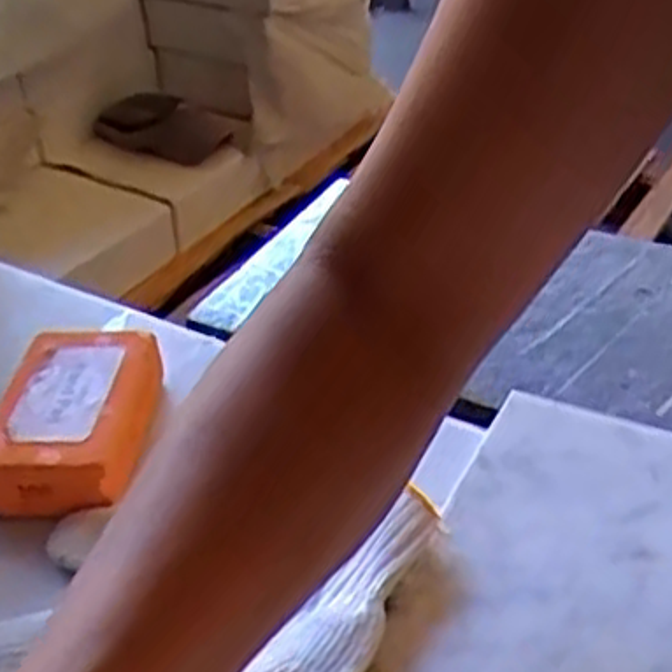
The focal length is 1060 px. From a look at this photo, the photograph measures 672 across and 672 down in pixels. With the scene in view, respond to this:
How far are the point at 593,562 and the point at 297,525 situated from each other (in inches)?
6.03

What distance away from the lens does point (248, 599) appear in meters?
0.284

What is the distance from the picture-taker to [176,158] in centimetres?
169.2

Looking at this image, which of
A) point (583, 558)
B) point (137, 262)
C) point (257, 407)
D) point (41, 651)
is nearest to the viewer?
point (41, 651)

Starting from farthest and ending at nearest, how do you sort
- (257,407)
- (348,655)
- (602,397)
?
(602,397) → (348,655) → (257,407)

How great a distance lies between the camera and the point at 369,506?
31.3 centimetres

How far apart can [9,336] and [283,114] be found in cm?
128.2

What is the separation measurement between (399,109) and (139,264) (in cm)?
136.0

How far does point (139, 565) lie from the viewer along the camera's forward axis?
0.894 ft

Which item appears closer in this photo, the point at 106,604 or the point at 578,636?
the point at 106,604

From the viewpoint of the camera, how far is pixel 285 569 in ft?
0.960

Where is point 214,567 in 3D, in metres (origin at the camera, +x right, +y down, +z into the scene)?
(-0.031, 0.059, 0.276)

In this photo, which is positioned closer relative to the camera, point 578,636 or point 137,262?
point 578,636

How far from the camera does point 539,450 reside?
45.0cm

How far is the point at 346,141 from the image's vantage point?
1.905 m

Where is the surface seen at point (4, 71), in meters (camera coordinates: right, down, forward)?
(-0.499, -0.399, 1.587)

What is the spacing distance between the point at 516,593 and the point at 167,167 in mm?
1383

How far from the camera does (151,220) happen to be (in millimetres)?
1646

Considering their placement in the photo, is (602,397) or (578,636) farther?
(602,397)

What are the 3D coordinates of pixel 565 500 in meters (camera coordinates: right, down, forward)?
(0.092, 0.066, 0.428)

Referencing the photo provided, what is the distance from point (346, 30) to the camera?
1.847 metres

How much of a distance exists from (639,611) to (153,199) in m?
1.362

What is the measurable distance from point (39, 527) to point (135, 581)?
19.6 cm
